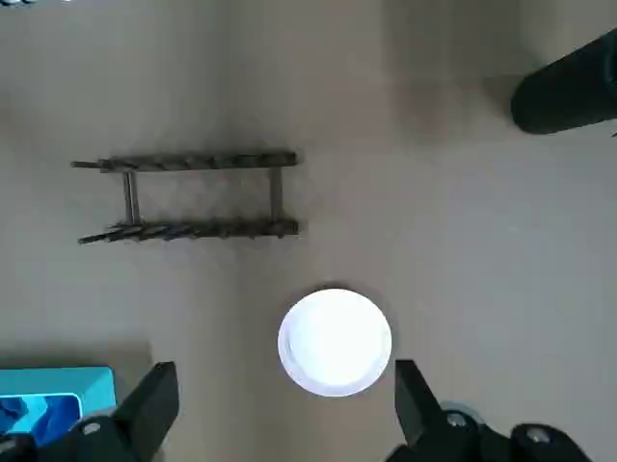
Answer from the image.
**Give me the range from the camera to the plate at (335,341). Give it in centimetres. Round it.**
62 centimeters

**Guess how far the surface at (313,233) is from the lens. Give it in centimetres. Round it.**
60 centimeters

**Between the surface at (594,52) and the surface at (591,149), which is at greater depth?**
the surface at (591,149)

**Need depth of the surface at (254,202) from the camera. Give it in centimetres. Round it.**
60 centimeters

**What's the distance to the surface at (281,401) from the camera position (centimetres)? Round it.**
64 centimeters

**Has the surface at (317,210) got more than 100 centimeters of space between it and the camera?**
no

